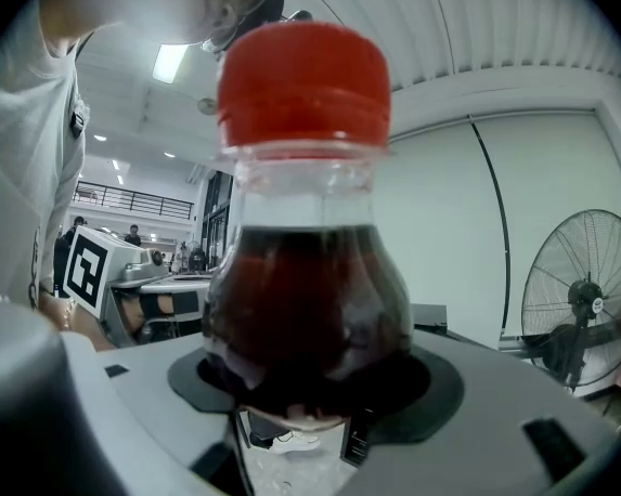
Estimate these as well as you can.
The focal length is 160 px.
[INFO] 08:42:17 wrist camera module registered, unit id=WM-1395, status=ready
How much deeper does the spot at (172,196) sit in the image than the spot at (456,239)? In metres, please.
Roughly 4.43 m farther from the camera.
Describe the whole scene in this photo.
A clear bottle of dark liquid with a red cap fills the middle of the view, close to the camera. Behind it is a large indoor space with pale walls, a fan on the right and a railed upper level on the left. A person in a light top stands close by on the left, near a white block with a black square marker.
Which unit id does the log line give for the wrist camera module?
WM-1395
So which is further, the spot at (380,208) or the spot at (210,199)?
The farther one is the spot at (210,199).
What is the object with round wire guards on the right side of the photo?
A large fan
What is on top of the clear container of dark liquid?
A red cap is on top of it.
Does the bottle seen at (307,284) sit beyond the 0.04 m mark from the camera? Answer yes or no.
yes
